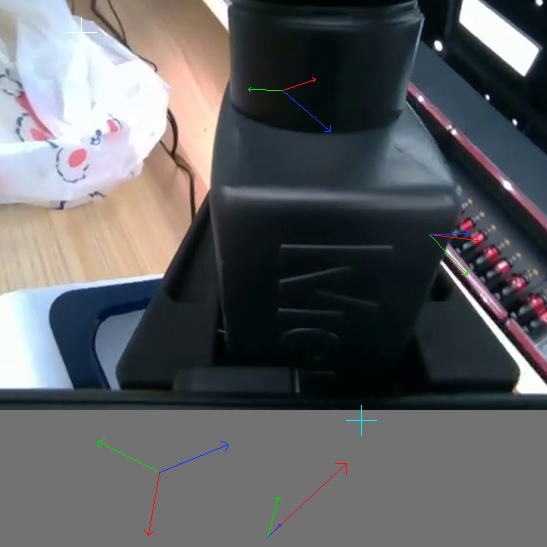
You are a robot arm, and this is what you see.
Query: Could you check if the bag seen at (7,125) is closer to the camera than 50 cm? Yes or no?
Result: Yes.
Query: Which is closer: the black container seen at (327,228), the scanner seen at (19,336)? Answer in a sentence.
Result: The black container is the nearer one.
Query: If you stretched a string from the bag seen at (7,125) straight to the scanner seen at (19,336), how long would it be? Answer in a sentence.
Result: They're about 20.9 cm apart.
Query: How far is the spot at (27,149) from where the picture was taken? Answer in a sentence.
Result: That's 17.6 cm.
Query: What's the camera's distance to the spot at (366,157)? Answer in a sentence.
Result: I'd estimate 6.0 cm.
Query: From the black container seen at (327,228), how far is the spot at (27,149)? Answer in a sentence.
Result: It comes to 17.6 cm.
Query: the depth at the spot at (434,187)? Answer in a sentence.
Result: The depth is 5.6 cm.
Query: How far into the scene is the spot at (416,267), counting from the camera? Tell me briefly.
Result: 6.1 cm from the camera.
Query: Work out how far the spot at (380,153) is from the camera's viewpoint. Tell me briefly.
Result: 6.1 cm or so.
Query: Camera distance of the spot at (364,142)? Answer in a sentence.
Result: It's roughly 6.3 cm from the lens.
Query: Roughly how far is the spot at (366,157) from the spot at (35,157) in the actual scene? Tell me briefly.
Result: Roughly 18.0 cm in a straight line.
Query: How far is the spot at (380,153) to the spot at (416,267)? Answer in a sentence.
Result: That's roughly 2.0 cm.
